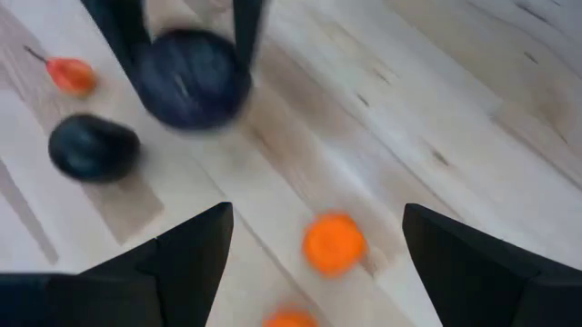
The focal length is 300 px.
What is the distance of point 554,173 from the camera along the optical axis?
0.22 m

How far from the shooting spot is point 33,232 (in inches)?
9.62

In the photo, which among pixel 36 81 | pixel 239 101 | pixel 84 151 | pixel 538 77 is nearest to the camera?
pixel 239 101

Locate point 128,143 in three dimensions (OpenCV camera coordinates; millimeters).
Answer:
(-124, -17, 223)

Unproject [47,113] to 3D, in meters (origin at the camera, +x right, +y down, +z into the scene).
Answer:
(-0.227, -0.049, 0.272)

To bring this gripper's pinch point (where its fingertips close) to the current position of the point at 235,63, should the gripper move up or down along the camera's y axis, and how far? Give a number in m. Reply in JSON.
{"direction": "up", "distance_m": 0.074}

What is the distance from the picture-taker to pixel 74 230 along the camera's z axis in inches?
9.51

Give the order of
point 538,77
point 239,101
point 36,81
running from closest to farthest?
point 239,101 < point 538,77 < point 36,81

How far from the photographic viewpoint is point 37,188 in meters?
0.25

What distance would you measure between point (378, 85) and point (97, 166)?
22.5cm

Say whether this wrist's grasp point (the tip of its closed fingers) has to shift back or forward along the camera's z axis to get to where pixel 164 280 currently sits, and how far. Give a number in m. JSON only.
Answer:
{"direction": "back", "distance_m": 0.048}

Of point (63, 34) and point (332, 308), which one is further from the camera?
point (63, 34)

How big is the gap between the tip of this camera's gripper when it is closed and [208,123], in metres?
0.09

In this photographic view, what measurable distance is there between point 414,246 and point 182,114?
0.13 metres

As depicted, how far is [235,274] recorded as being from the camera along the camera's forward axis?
221 millimetres

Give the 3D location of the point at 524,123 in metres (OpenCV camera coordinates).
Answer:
(0.181, -0.033, 0.229)

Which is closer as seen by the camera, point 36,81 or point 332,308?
point 332,308

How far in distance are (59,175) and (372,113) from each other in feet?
0.90

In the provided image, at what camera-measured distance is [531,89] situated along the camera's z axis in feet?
0.77

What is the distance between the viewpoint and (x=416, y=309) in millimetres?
204

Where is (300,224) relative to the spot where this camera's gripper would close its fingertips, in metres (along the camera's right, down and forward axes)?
(-0.004, 0.027, 0.116)

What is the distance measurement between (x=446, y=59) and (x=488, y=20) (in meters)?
0.05

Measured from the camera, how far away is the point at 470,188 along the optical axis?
221mm

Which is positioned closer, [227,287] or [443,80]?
[227,287]

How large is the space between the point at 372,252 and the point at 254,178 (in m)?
0.11

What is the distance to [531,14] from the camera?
25.1 centimetres

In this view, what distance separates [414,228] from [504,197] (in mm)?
165
